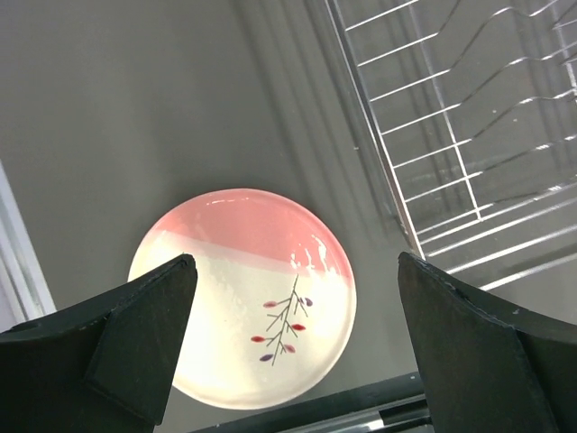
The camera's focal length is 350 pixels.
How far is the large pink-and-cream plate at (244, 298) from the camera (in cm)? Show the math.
True span ≈ 20.9 cm
Edges: (206, 194), (292, 397)
Span in pixels = √((292 − 206)² + (397 − 194)²) = 220 px
Distance = focal length × true span / span in pixels = 350 × 20.9 / 220 = 33.2 cm
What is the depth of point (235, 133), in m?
0.32
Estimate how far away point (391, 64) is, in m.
0.31
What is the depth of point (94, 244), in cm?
32.8
